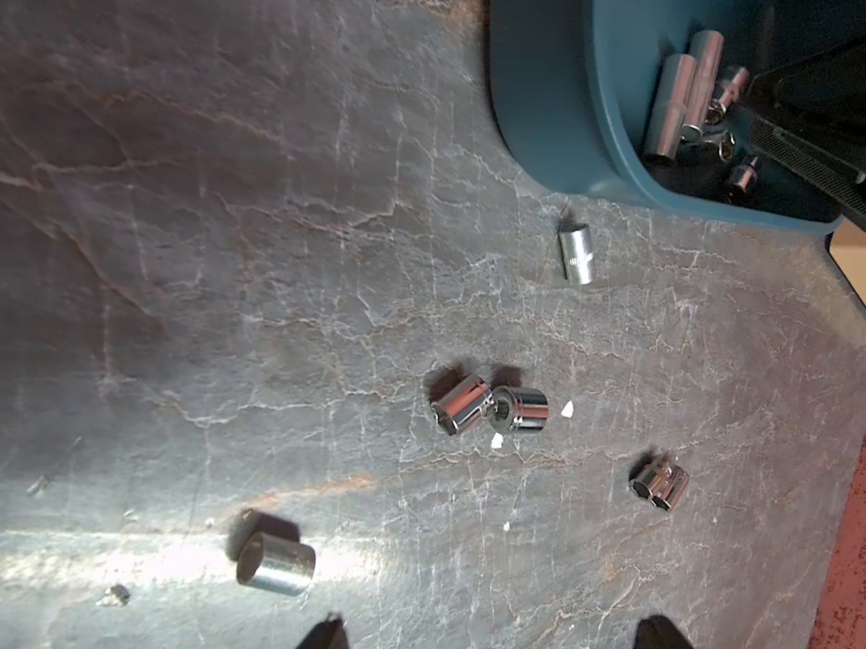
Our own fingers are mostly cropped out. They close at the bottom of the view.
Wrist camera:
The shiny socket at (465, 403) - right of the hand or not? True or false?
false
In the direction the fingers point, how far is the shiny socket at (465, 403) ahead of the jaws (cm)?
roughly 10.4 centimetres
